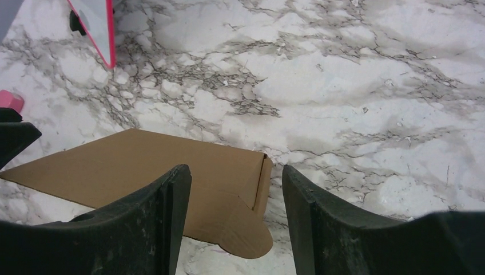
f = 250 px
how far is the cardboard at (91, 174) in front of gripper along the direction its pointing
2.7 cm
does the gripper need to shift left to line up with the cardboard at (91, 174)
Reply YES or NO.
YES
